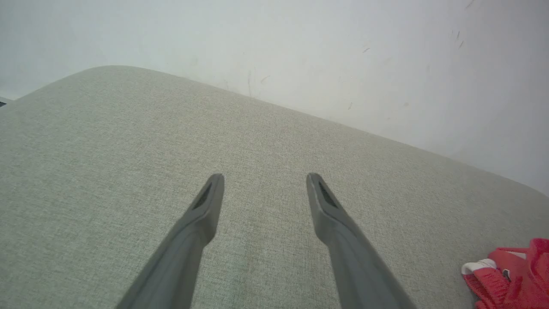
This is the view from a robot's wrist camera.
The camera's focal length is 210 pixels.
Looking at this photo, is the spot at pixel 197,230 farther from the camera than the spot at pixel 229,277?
no
